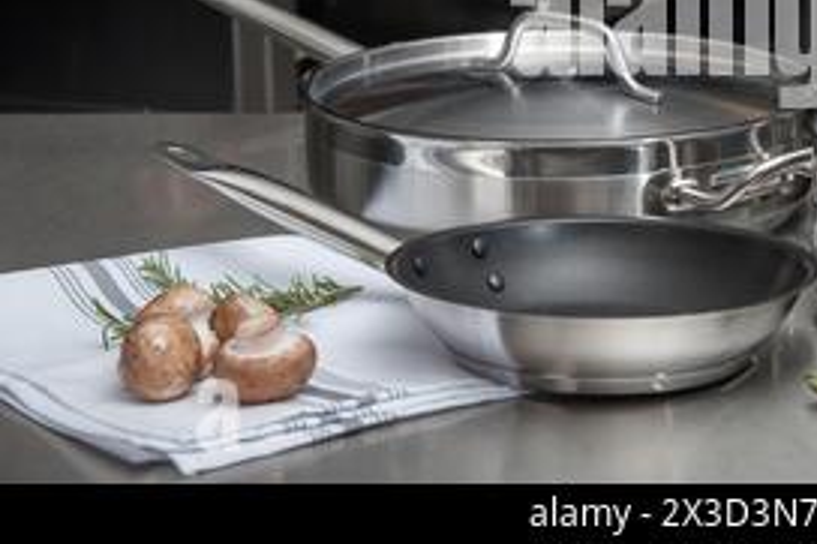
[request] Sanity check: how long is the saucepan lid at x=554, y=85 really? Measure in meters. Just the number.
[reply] 0.28
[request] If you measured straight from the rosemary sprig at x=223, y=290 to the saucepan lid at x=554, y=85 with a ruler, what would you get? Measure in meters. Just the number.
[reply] 0.23
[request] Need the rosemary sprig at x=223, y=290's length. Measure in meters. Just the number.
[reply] 0.14
